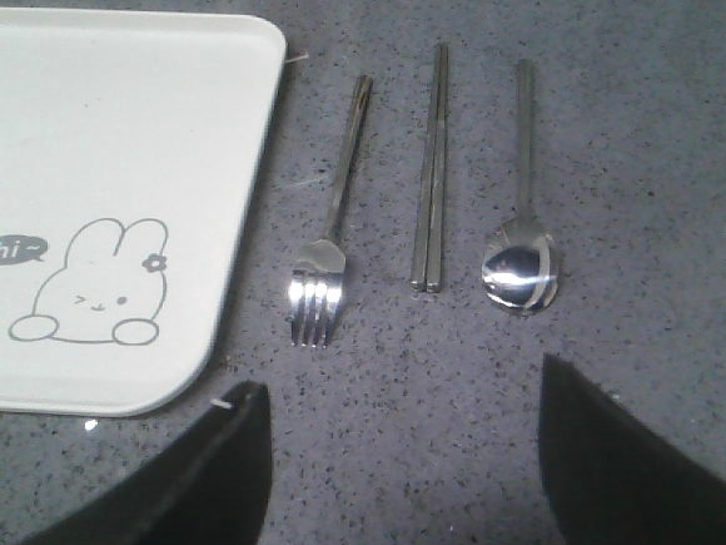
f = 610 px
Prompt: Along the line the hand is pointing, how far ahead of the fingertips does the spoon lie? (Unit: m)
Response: 0.20 meters.

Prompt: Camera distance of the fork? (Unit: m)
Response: 0.31 meters.

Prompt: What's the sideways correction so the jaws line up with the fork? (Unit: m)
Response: 0.04 meters to the left.

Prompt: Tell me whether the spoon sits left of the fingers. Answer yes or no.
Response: No.

